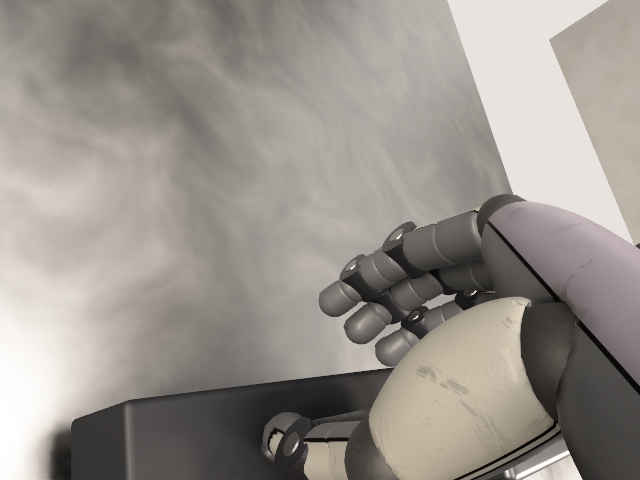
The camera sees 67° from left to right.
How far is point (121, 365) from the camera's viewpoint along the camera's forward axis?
18.5 cm

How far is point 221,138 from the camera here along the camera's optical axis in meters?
0.26

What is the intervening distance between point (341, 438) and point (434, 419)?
2.9cm

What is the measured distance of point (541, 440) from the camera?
7.4 centimetres

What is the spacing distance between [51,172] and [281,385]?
0.13 m

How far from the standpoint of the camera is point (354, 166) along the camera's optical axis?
1.101 feet

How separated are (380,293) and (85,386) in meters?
0.11

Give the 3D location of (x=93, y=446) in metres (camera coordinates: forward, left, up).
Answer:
(0.130, 0.061, -0.056)

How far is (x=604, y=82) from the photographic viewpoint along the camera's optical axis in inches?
176.04

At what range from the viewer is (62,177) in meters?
0.20

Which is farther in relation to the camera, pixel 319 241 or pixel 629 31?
pixel 629 31

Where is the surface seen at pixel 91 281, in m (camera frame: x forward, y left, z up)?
(0.189, 0.090, -0.016)

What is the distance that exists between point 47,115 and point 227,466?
16.2 centimetres

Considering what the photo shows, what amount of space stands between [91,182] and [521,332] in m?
0.18

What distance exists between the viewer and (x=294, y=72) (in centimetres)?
32.9

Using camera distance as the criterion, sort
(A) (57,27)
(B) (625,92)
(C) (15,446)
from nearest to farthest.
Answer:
(C) (15,446), (A) (57,27), (B) (625,92)

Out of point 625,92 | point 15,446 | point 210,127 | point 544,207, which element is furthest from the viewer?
point 625,92

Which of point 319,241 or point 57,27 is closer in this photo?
point 57,27

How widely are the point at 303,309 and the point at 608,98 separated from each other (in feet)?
16.83

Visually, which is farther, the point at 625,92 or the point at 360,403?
the point at 625,92

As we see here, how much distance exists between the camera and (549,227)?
3.65 inches

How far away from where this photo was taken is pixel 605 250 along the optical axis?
0.08 m

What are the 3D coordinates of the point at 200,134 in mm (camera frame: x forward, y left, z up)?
(254, 63, 56)
